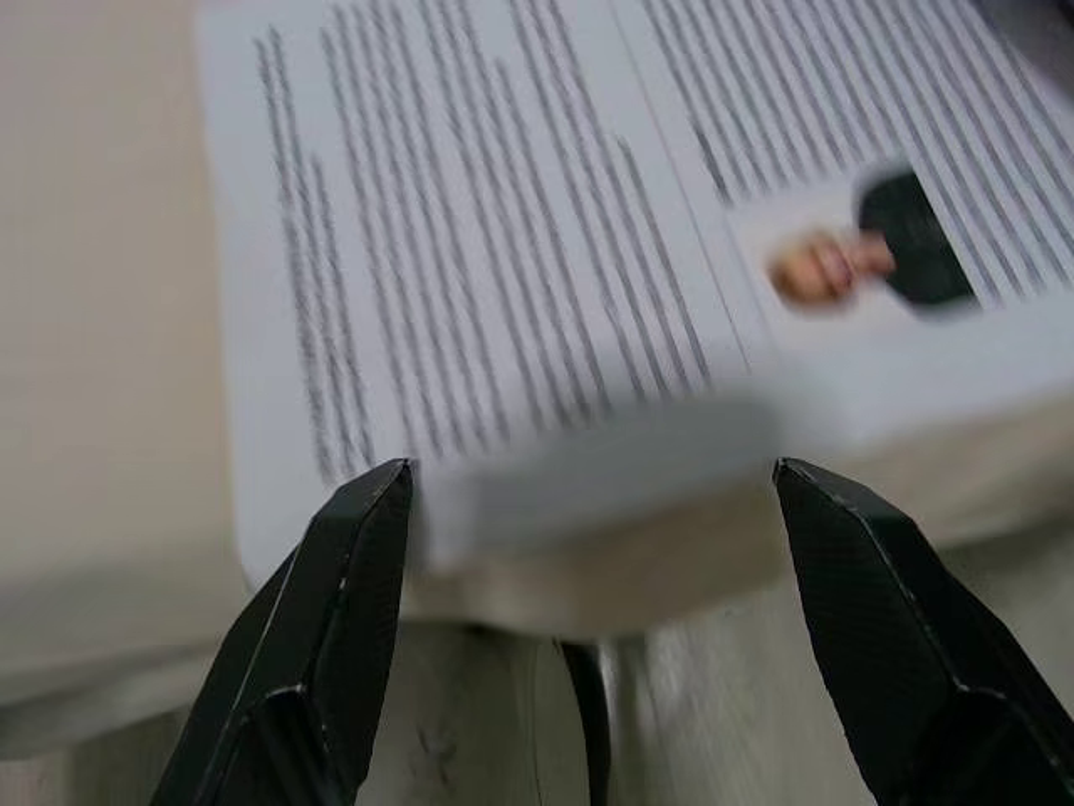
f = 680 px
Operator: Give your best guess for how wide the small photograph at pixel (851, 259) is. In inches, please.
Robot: Looks like 1.5 inches.
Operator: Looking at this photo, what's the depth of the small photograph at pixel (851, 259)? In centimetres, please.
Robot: 12.3 centimetres, roughly.
